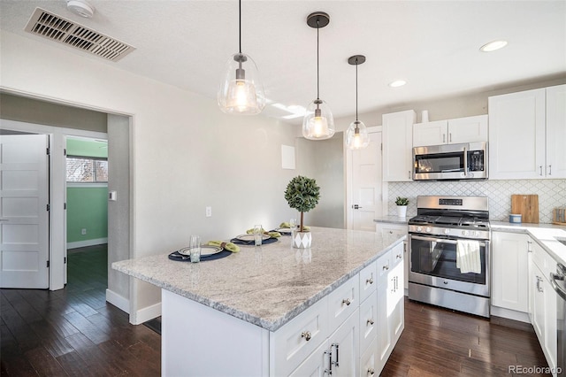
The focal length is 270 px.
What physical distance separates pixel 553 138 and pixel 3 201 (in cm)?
648

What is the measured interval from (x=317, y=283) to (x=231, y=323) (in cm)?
39

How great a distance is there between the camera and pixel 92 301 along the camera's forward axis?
126 inches

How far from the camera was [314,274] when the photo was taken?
1308 mm

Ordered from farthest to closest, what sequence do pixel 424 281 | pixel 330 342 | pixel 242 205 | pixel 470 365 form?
pixel 242 205 > pixel 424 281 > pixel 470 365 > pixel 330 342

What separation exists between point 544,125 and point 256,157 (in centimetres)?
334

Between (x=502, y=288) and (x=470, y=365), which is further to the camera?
(x=502, y=288)

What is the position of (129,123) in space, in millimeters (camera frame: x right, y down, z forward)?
(-1556, -659, 2740)

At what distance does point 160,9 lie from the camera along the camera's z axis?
68.2 inches

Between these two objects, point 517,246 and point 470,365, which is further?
point 517,246

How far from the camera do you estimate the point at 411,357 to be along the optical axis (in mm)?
2164

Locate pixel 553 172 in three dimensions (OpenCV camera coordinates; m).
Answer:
(2.73, -0.17, 2.73)

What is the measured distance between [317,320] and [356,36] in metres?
1.96

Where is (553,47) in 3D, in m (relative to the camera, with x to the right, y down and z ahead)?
(2.23, -1.16, 2.23)

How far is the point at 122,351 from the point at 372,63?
3312mm

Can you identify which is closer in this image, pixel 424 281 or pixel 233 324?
pixel 233 324

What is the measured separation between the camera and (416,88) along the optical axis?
312cm

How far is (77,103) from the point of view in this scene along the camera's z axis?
2336 millimetres

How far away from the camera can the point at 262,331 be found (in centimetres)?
94

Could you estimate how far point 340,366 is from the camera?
1.32m

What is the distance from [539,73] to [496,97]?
0.38 metres

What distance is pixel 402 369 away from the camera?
203cm

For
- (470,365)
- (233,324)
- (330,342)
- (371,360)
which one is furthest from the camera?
(470,365)
